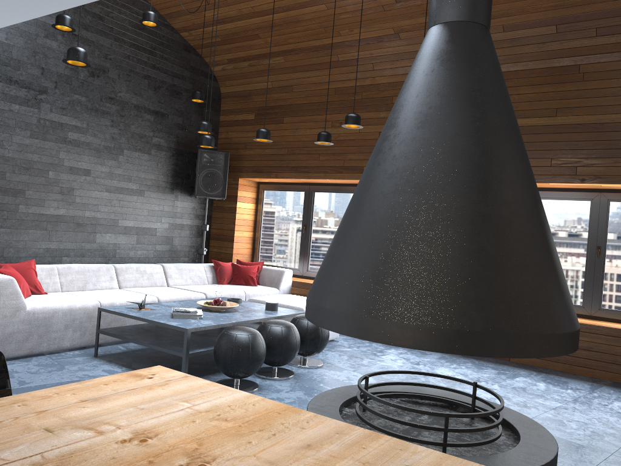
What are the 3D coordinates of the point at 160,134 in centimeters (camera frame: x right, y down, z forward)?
(-210, -136, 752)

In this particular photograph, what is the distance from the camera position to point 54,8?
8.82 feet

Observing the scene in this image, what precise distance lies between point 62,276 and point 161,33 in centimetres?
378

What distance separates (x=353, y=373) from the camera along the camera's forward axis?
4825 millimetres

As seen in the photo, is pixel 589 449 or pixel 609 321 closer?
pixel 589 449

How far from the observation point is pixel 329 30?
669cm

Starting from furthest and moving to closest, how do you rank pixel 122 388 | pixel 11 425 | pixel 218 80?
pixel 218 80
pixel 122 388
pixel 11 425

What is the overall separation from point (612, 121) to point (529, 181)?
3969 millimetres

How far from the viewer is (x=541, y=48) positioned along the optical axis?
18.9 ft

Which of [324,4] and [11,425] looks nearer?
[11,425]

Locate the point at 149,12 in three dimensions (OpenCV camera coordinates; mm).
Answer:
(-1673, -2279, 5588)

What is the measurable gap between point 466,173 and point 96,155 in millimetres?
5712

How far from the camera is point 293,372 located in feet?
15.2

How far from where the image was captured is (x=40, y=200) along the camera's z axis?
20.2 feet

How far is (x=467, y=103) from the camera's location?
2200mm

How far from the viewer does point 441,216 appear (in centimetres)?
204

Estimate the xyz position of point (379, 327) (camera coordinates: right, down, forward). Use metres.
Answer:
(0.26, 0.35, 1.98)

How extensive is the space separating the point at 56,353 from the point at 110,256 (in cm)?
244

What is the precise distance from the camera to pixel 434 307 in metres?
1.93

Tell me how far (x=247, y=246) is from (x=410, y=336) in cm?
665

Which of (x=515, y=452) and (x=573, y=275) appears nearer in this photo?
(x=515, y=452)

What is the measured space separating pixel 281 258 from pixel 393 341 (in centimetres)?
635

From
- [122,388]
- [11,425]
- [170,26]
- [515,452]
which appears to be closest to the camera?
[11,425]
